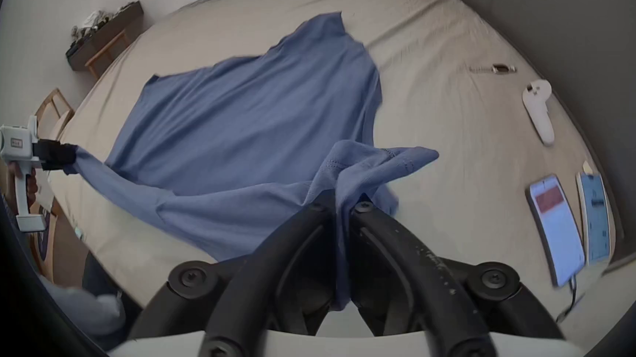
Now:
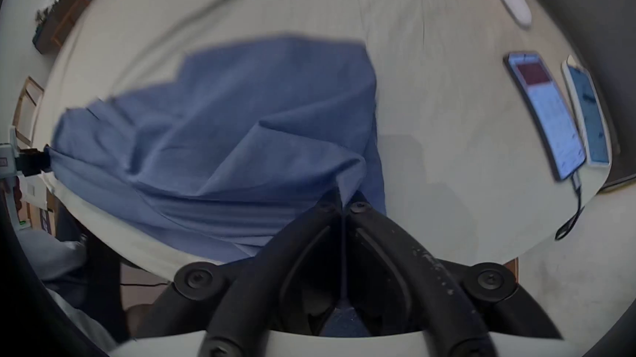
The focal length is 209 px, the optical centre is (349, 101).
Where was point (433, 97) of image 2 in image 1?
[466, 238]
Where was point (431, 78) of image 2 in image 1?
[466, 222]
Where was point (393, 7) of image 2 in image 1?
[439, 151]
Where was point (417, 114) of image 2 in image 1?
[453, 252]
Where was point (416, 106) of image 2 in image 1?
[453, 246]
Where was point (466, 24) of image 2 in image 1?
[498, 160]
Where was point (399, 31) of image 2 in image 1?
[443, 178]
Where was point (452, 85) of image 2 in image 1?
[481, 225]
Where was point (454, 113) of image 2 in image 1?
[480, 248]
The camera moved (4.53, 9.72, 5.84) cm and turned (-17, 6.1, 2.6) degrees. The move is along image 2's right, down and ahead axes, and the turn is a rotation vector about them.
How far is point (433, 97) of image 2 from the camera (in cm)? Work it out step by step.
Match in image 1: (466, 238)
Lens distortion: too large to triangulate
Depth by eye ≈ 18.4 cm
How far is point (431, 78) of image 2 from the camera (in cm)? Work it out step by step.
Match in image 1: (466, 222)
Lens distortion: too large to triangulate
Depth by eye ≈ 19.4 cm
